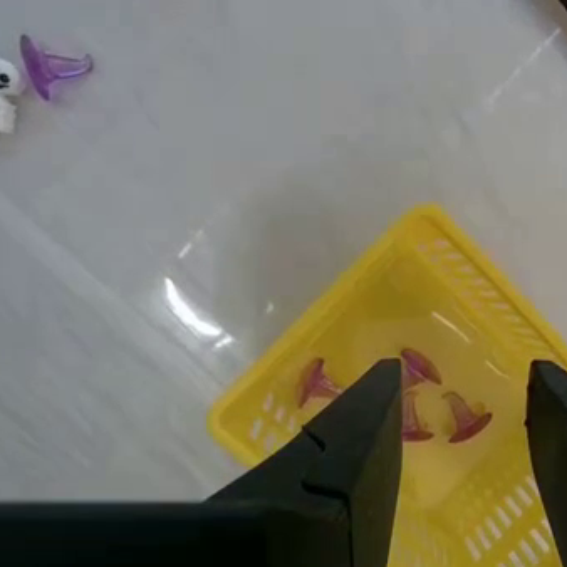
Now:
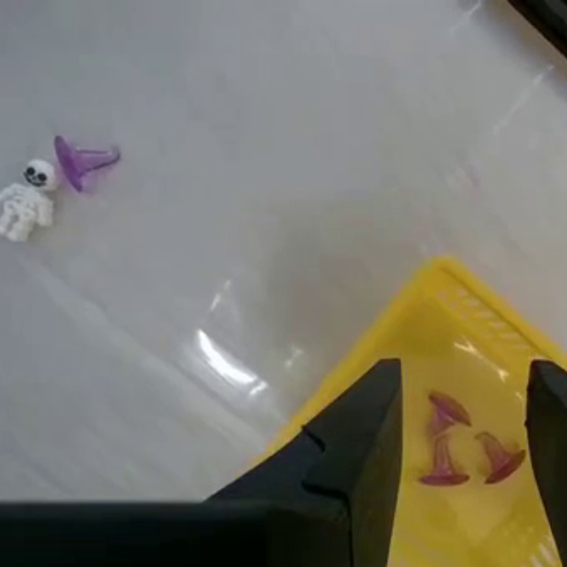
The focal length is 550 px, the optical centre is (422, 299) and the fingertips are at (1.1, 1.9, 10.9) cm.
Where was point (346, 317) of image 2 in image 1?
[321, 268]
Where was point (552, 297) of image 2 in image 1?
[535, 262]
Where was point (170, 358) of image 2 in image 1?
[135, 304]
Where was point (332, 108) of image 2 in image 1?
[328, 46]
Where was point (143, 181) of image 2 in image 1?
[117, 98]
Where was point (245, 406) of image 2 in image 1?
[210, 360]
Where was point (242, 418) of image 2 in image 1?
[206, 371]
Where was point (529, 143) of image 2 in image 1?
[529, 106]
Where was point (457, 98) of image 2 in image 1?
[460, 52]
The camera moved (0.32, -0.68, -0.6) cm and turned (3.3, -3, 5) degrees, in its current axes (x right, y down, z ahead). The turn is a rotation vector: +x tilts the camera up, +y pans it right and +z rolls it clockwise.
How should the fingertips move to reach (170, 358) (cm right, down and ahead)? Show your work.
In image 1: (135, 304)
Lens distortion: small
Corrected for the turn = (135, 304) rotated by (-3.3, 3, -5) degrees = (173, 358)
Disparity in x = 173 - 170 = 3 px, too small to triangulate
Estimated depth ≈ 24.2 cm
Right of the camera = (x - centre x) · depth / focal length = (170 - 422) · 24.2 / 550 = -11.1 cm
Down from the camera = (y - centre y) · depth / focal length = (358 - 299) · 24.2 / 550 = 2.6 cm
From the fingertips = (right, down, depth) - fingertips = (-11.1, 2.6, 24.2) - (1.1, 1.9, 10.9) = (-12.2, 0.7, 13.3) cm
Between the fingers? no
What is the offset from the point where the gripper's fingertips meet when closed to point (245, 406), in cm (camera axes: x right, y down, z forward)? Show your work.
In image 1: (210, 360)
Lens distortion: small
Corrected for the turn = (210, 360) rotated by (-3.3, 3, -5) degrees = (248, 408)
Disparity in x = 248 - 245 = 3 px, too small to triangulate
Estimated depth ≈ 24.9 cm
Right of the camera = (x - centre x) · depth / focal length = (245 - 422) · 24.9 / 550 = -8.0 cm
Down from the camera = (y - centre y) · depth / focal length = (406 - 299) · 24.9 / 550 = 4.8 cm
From the fingertips = (right, down, depth) - fingertips = (-8.0, 4.8, 24.9) - (1.1, 1.9, 10.9) = (-9.1, 2.9, 14.0) cm
Between the fingers? no
